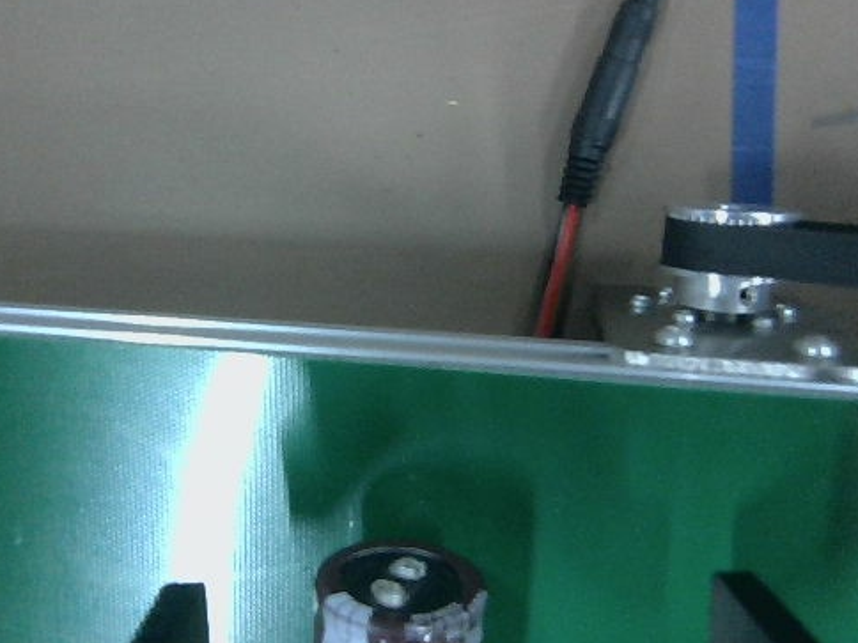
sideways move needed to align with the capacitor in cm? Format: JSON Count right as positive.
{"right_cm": -1.0}
